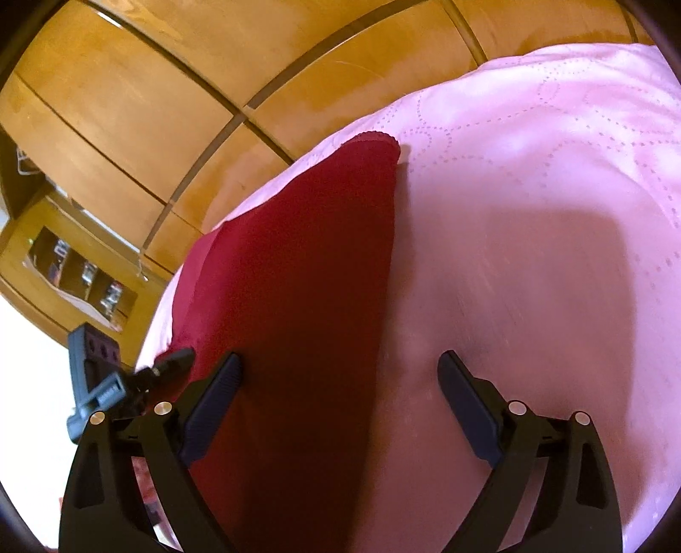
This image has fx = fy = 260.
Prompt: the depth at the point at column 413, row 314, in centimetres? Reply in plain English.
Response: In this image, the depth of the point at column 413, row 314 is roughly 13.3 centimetres.

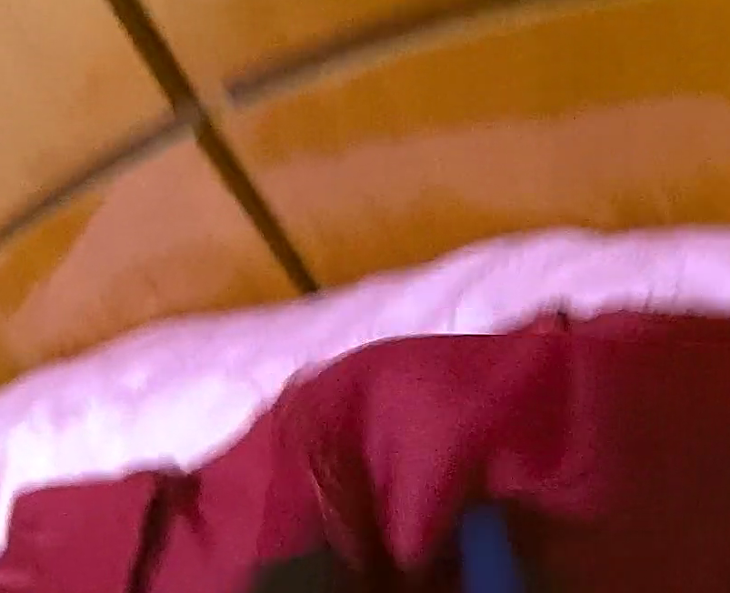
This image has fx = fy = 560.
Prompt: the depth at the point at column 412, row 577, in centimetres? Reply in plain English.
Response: In this image, the depth of the point at column 412, row 577 is roughly 16.6 centimetres.

